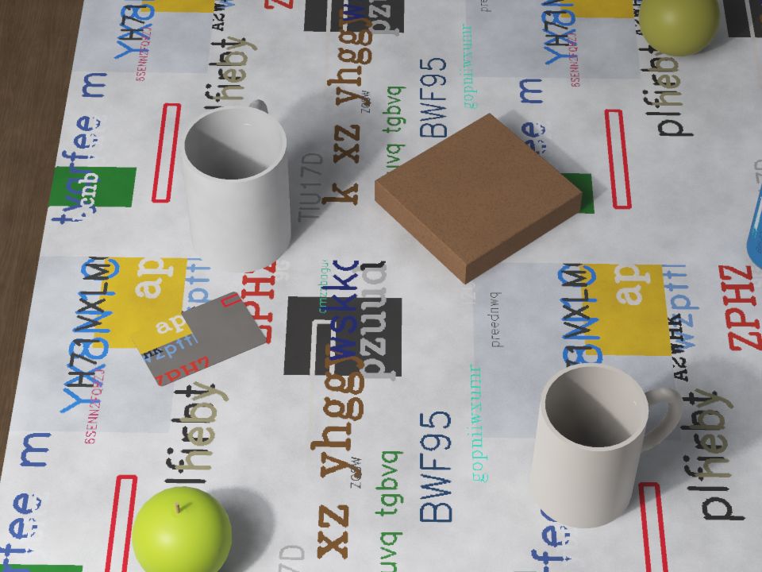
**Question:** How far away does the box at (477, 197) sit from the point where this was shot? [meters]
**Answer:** Around 1.36 m

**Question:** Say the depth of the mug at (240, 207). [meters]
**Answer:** Around 1.29 m

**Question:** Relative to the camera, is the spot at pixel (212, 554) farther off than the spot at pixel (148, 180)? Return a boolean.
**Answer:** False

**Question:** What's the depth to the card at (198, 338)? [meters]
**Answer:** Around 1.30 m

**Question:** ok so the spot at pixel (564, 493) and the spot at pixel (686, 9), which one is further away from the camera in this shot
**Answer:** The spot at pixel (686, 9)

